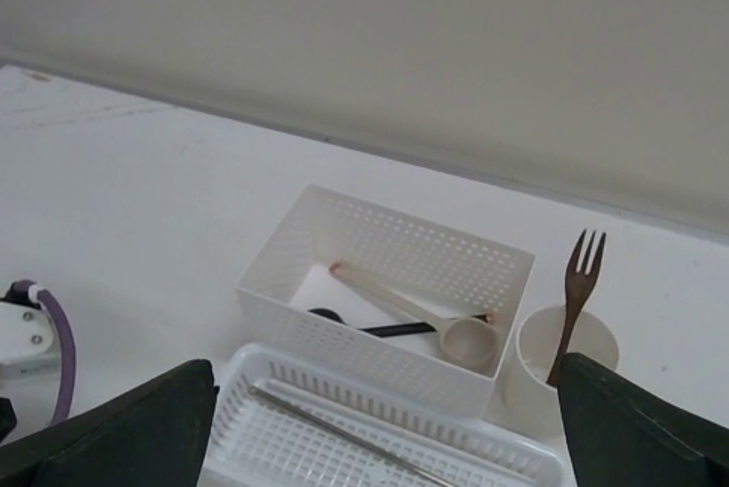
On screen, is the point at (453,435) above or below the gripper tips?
Below
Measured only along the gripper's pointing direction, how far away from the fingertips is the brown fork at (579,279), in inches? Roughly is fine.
8 in
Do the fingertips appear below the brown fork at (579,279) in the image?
Yes
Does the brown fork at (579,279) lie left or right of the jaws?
Right
